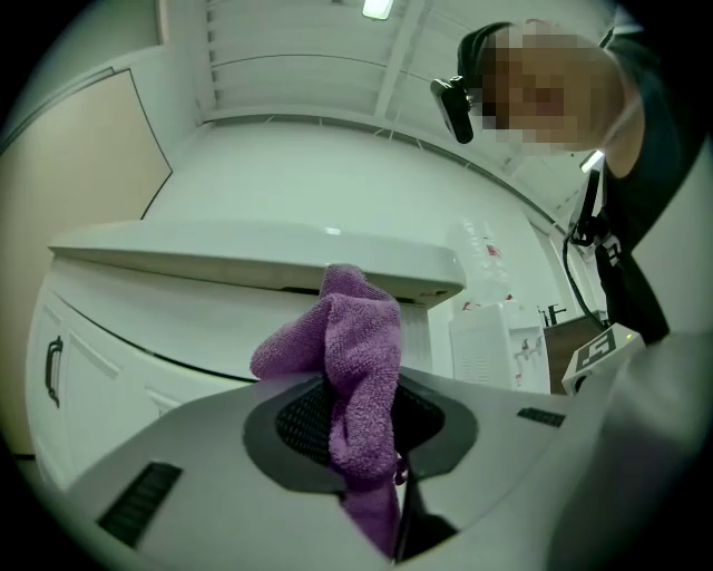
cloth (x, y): [359, 358]
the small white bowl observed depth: Small white bowl not found.
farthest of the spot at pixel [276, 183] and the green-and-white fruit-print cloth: Not in frame.
